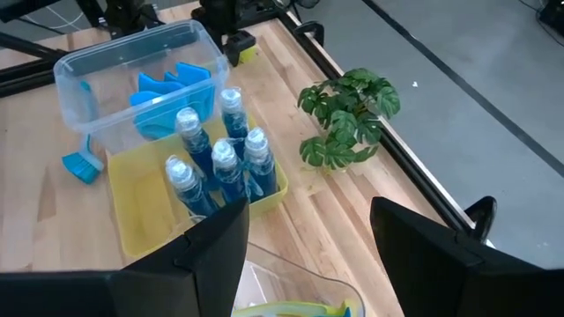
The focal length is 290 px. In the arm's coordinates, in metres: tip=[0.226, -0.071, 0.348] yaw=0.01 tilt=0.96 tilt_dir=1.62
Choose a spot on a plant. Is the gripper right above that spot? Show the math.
Plant: pixel (363, 99)
Going straight down, the gripper lands at: (307, 307)
Offset right in the image ~ 0.107 m
Offset up in the image ~ 0.317 m
Image right, in the arm's axes = (cos(yaw), sin(yaw)) = (cos(0.01), sin(0.01)) = (1.000, 0.010)
Image up, in the arm's axes = (-sin(yaw), cos(yaw)) = (-0.010, 1.000)
Move = offset right * image right + offset up * image up = 0.107 * (1.000, 0.010) + 0.317 * (-0.010, 1.000) = (0.104, 0.318) m
New position = tip + move = (0.226, -0.071) + (0.104, 0.318) = (0.330, 0.247) m
Distance to move = sqrt(0.104**2 + 0.318**2) = 0.335 m
Lined up (within 0.02 m)? 0.335 >= 0.02, so no
